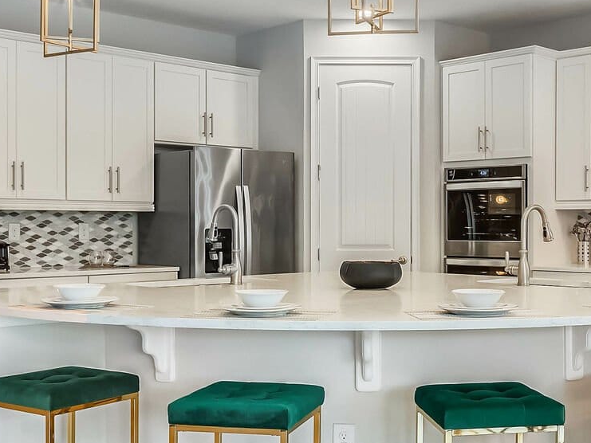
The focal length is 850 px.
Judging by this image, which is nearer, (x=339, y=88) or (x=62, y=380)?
(x=62, y=380)

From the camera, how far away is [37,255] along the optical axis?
5761mm

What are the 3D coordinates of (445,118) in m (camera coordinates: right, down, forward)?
(1.06, -0.73, 5.90)

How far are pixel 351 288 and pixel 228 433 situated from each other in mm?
1121

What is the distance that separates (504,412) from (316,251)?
378cm

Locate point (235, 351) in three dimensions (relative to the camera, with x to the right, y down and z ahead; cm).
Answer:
(-20, 45, 296)

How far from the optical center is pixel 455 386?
2.60m

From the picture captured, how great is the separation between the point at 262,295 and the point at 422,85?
12.2 feet

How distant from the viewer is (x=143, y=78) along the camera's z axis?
19.2ft

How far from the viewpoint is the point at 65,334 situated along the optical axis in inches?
128

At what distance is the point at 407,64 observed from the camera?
5.94m

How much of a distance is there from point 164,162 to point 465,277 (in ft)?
8.38

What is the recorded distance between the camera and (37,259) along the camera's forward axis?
18.9ft

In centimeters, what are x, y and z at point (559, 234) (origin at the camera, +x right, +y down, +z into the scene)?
(183, 9, 573)

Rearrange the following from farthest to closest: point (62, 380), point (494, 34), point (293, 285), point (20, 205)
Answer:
point (494, 34), point (20, 205), point (293, 285), point (62, 380)

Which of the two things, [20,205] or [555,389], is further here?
[20,205]

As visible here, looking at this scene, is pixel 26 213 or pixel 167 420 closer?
pixel 167 420

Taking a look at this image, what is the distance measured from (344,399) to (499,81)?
132 inches

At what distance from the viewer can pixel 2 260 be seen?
5366 millimetres

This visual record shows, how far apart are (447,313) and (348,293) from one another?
2.74 feet

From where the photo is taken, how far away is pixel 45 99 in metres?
5.41

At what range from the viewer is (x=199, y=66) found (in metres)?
6.13

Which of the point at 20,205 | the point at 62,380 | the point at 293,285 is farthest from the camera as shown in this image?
the point at 20,205
